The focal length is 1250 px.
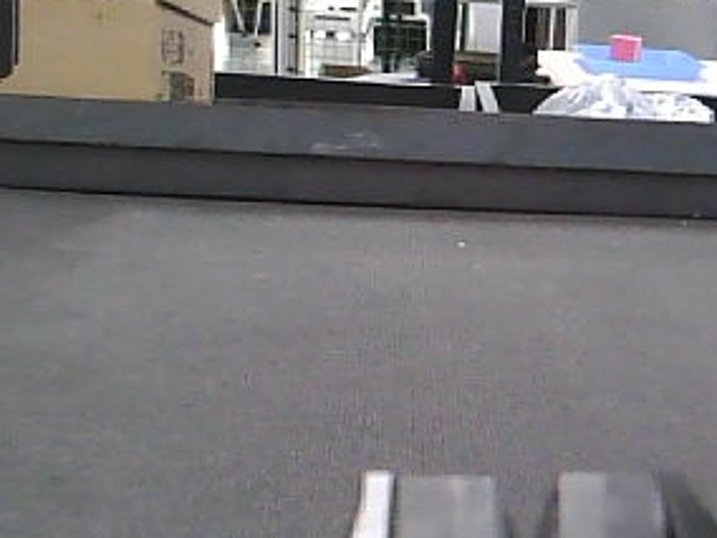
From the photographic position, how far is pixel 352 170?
109.3 cm

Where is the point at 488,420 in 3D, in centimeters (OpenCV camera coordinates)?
(6.7, 7.8, 64.1)

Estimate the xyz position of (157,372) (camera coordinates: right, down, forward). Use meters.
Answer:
(-0.107, 0.056, 0.705)

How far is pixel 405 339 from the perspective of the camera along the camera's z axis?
2.494 feet

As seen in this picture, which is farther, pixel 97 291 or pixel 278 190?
pixel 278 190

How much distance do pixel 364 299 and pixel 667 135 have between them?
0.374 metres

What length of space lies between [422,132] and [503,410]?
0.469 m

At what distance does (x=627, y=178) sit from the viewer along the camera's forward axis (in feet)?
3.516

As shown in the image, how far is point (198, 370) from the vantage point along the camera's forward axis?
0.710 metres

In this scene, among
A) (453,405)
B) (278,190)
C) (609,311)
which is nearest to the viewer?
(453,405)

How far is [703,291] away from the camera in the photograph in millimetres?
862

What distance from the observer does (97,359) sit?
2.364ft

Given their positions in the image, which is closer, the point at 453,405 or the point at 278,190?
the point at 453,405

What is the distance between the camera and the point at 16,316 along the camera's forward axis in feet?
2.584

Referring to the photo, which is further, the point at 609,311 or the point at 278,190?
the point at 278,190

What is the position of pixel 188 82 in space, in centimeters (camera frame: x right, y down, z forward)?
(-15.8, -17.7, 121.3)

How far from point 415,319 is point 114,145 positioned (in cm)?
40.7

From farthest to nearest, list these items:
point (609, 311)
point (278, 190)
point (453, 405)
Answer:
1. point (278, 190)
2. point (609, 311)
3. point (453, 405)

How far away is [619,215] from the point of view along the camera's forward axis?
1077mm

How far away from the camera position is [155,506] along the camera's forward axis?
54.9 centimetres

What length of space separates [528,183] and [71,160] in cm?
38.8

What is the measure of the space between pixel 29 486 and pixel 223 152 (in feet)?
1.842

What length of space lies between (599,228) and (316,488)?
536 millimetres
